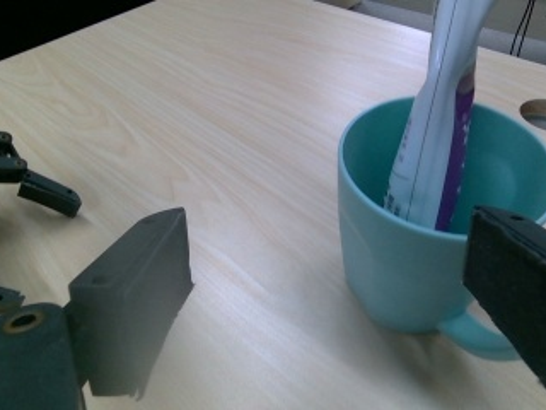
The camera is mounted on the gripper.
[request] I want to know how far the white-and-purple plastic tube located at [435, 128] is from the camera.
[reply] Approx. 15.2 cm.
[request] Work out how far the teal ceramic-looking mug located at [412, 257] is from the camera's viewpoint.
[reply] Approx. 13.8 cm.
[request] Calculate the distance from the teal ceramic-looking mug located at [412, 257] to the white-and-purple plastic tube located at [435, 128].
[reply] Approx. 5.6 cm.
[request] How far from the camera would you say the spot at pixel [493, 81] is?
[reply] Approx. 35.8 cm.
